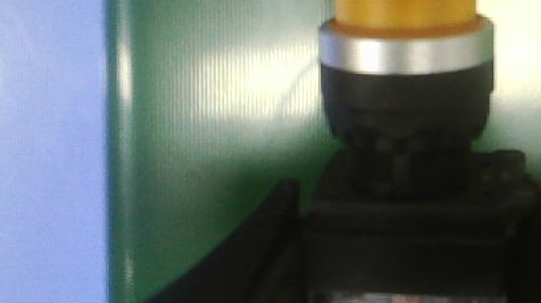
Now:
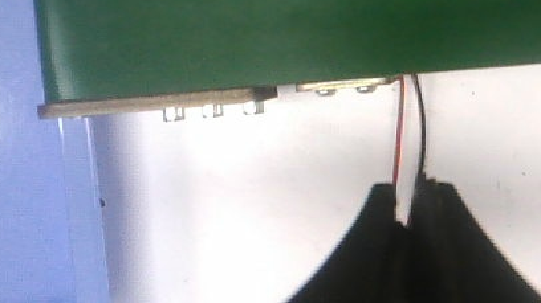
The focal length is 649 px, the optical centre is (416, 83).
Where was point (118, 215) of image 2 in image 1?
out of view
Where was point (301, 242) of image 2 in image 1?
out of view
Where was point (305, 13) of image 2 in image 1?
out of view
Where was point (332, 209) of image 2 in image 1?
out of view
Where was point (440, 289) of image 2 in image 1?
on the gripper
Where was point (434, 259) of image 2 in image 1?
on the gripper
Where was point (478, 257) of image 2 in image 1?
on the gripper
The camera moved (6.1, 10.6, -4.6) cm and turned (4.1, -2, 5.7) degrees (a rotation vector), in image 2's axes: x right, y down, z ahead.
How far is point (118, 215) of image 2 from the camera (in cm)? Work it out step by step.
Same point in image 1: out of view, so can't triangulate
Depth by eye ≈ 29.8 cm
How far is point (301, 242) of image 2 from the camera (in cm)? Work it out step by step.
Same point in image 1: out of view, so can't triangulate
Depth by eye ≈ 29.5 cm
